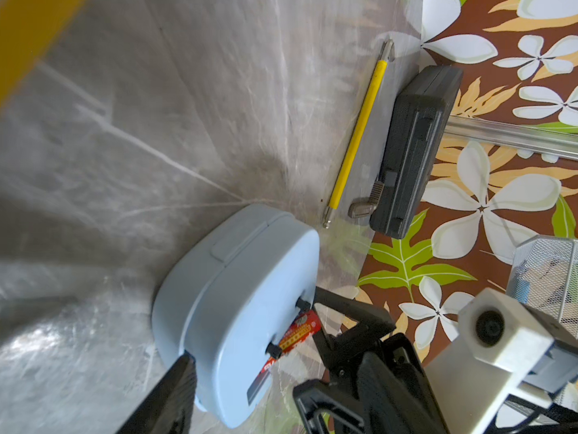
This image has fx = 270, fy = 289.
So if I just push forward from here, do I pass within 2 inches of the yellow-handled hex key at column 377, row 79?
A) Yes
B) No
B
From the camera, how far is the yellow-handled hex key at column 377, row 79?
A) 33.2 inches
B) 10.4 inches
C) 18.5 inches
B
